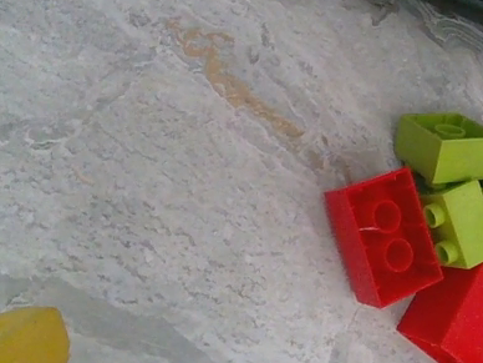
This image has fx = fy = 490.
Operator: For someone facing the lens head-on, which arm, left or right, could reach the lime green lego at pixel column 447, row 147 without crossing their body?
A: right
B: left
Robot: B
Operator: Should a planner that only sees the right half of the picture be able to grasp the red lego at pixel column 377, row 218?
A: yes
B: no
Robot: A
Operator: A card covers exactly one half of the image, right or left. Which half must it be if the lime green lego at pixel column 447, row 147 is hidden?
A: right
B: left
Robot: A
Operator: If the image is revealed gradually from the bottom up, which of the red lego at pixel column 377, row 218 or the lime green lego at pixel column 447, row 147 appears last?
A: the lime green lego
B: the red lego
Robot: A
